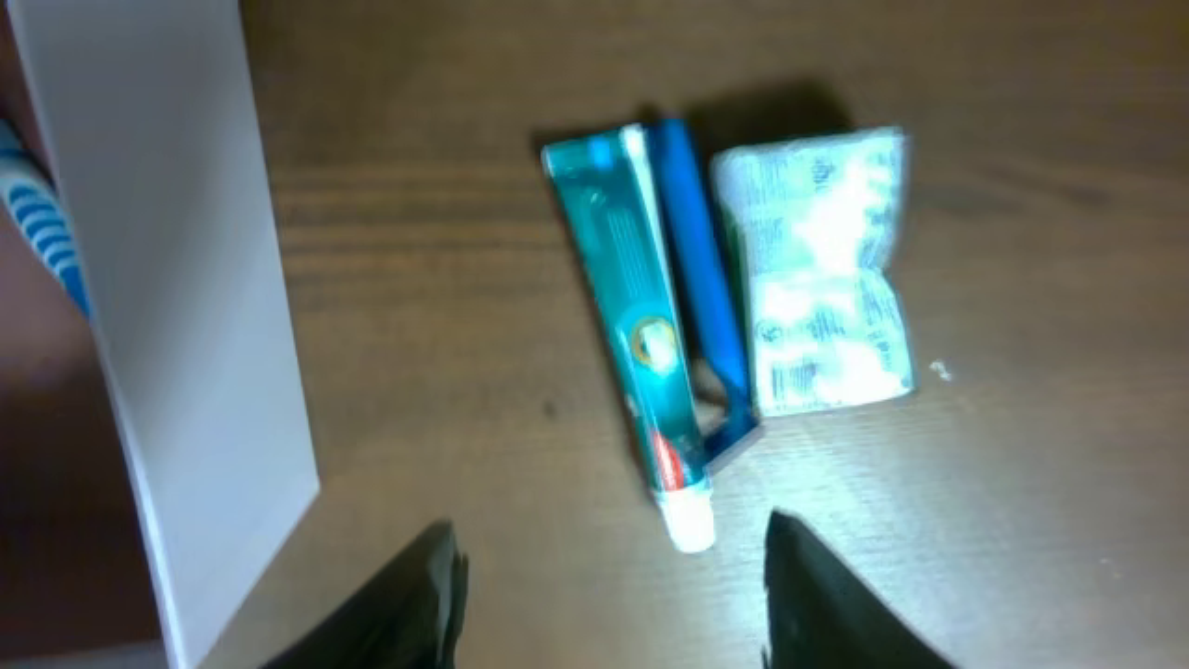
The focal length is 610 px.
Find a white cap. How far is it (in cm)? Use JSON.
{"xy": [688, 511], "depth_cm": 21.3}
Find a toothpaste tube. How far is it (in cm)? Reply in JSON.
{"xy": [597, 166], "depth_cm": 19.6}
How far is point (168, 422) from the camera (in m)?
0.126
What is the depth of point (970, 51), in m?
0.211
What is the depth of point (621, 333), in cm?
20.1
